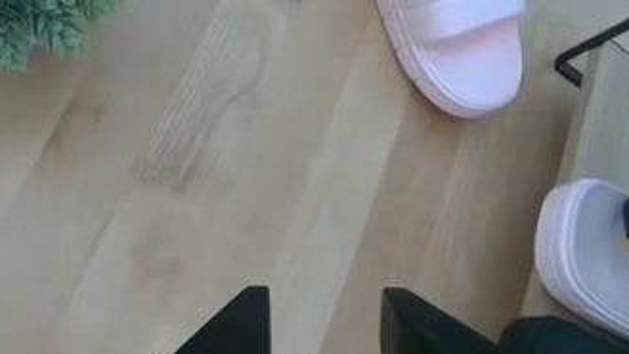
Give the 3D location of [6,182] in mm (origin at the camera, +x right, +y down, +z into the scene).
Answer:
(-157, 3, 306)

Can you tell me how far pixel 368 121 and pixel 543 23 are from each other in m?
0.196

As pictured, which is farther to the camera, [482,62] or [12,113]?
[482,62]

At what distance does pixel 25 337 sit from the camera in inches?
11.55

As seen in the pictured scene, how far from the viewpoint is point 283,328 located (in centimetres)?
35.5

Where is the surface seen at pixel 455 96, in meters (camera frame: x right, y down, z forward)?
(0.092, -0.052, 0.416)

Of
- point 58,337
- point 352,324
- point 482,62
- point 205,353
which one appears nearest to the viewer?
point 205,353

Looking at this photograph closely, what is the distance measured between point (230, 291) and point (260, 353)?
269 millimetres

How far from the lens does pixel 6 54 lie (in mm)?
245

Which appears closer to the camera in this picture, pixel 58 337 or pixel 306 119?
pixel 58 337

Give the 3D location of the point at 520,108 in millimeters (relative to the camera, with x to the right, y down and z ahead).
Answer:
(154, -51, 478)

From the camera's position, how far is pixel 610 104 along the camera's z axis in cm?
44.8

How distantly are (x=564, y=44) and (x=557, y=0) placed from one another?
0.127 ft

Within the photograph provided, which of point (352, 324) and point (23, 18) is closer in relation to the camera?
point (23, 18)

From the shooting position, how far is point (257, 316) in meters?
0.092

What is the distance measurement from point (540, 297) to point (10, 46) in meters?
0.311

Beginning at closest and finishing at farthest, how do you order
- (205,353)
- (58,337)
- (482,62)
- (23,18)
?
(205,353) → (23,18) → (58,337) → (482,62)

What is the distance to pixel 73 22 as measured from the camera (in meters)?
0.250

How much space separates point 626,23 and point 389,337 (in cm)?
51.4

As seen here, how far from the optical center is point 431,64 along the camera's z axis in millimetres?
413

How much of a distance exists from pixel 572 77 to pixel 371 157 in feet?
0.666

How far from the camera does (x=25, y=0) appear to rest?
0.241 metres

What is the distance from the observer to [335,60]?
414 mm
